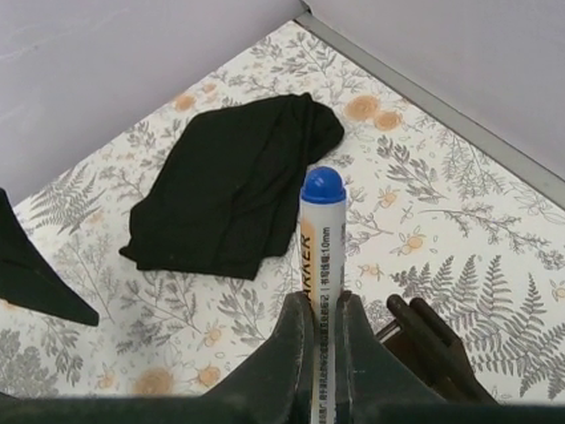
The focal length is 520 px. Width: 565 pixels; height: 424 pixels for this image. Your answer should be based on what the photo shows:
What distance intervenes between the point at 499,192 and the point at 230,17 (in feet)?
1.566

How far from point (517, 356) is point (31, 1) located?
63.8cm

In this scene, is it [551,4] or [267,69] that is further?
[267,69]

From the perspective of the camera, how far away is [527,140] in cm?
46.3

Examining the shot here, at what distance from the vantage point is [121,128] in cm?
77.2

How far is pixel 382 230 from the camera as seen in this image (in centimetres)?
46.5

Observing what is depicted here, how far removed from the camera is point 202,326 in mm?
477

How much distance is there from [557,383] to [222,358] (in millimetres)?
265

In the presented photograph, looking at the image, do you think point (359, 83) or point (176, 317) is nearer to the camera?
point (176, 317)

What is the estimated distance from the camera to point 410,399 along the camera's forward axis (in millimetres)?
75

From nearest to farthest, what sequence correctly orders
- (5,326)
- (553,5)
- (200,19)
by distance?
1. (553,5)
2. (5,326)
3. (200,19)

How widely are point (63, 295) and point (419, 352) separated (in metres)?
0.255

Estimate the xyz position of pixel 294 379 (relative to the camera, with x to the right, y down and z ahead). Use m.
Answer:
(0.002, 0.028, 0.085)

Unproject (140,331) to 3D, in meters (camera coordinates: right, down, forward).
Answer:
(-0.134, 0.114, 0.503)

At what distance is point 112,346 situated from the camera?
505mm

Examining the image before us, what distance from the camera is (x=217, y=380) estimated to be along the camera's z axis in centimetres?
43.8

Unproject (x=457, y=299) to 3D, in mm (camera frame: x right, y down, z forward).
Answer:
(138, 69, 397)

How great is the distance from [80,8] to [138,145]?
17.3cm

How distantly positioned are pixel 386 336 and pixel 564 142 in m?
0.270

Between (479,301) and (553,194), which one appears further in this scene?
(553,194)

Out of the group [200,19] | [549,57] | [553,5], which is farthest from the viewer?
[200,19]

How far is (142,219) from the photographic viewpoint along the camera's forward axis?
569mm

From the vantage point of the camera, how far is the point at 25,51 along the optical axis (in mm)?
664
